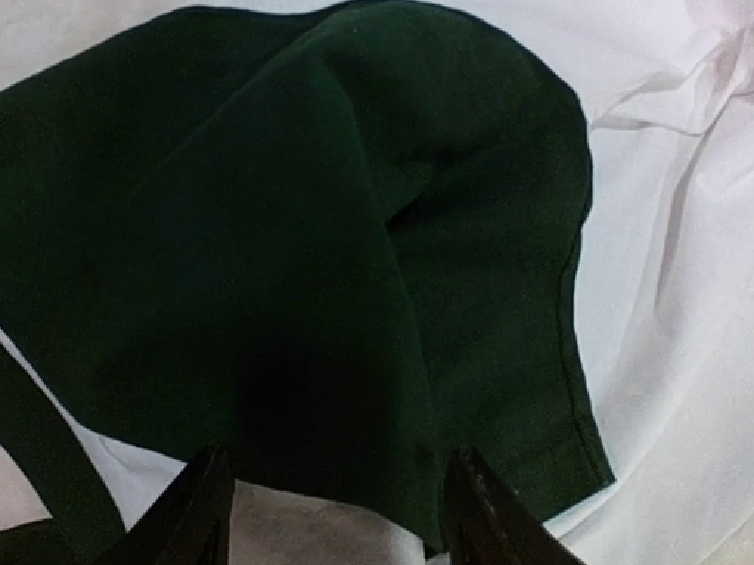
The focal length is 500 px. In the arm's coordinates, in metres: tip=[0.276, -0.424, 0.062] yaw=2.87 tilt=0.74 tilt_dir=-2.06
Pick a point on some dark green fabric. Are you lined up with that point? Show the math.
Dark green fabric: at (284, 236)
Spot straight below the gripper: (311, 443)
Offset right in the picture ≈ -0.010 m
Offset up in the picture ≈ 0.057 m
Picture right, in the arm's axes = (cos(yaw), sin(yaw)) = (cos(2.87), sin(2.87)) = (-0.963, 0.268)
Picture up, in the arm's axes = (-sin(yaw), cos(yaw)) = (-0.268, -0.963)
Move = offset right × picture right + offset up × picture up = -0.010 × (-0.963, 0.268) + 0.057 × (-0.268, -0.963) = (-0.006, -0.058) m
New position = tip + move = (0.276, -0.424) + (-0.006, -0.058) = (0.270, -0.482) m
Distance to move = √((-0.006)² + (-0.058)²) = 0.058 m
Lined up (within 0.02 m)? 0.058 ≥ 0.02, so no
